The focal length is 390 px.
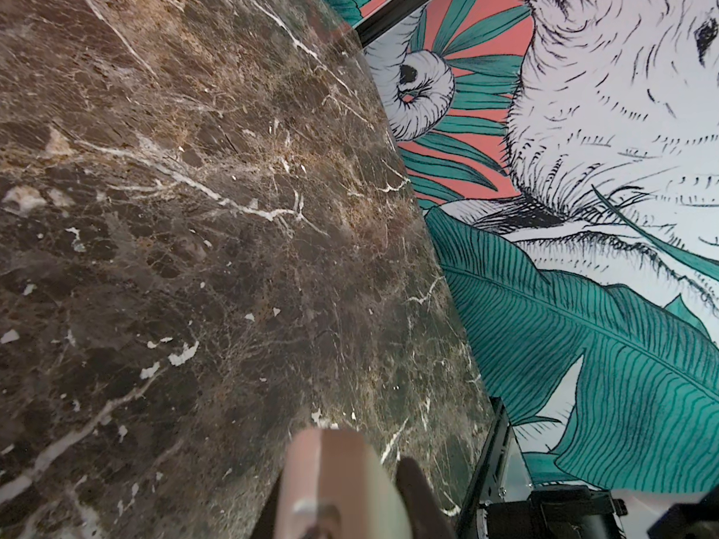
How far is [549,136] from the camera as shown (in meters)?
0.679

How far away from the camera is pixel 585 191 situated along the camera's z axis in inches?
26.02

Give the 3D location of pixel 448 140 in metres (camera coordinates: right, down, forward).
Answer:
(0.169, -0.235, 0.754)

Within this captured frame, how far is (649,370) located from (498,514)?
0.375 meters

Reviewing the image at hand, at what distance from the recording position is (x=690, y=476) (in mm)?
632

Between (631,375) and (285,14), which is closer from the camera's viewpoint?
(285,14)

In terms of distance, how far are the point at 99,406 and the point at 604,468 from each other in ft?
2.529

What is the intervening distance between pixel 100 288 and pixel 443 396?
16.87 inches

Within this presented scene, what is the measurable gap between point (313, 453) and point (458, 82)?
790 mm

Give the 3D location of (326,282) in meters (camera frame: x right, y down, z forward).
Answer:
(-0.032, 0.011, 0.367)

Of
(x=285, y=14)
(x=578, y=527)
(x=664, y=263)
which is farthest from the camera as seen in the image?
(x=664, y=263)

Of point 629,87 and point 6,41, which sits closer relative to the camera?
point 6,41

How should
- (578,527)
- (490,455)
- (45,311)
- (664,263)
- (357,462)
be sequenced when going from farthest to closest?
(664,263), (490,455), (578,527), (45,311), (357,462)

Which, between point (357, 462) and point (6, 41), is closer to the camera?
point (357, 462)

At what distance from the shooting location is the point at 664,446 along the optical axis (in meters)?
0.644

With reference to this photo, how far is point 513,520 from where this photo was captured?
441mm

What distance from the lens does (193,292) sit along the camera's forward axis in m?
0.236

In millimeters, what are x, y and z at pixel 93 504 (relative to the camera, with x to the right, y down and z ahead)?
(-110, 90, 162)

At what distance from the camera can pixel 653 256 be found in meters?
0.627

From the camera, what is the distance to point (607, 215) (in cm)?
65.0

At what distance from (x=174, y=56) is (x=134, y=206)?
0.133 meters

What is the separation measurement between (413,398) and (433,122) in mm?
522

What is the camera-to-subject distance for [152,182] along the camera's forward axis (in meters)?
0.236
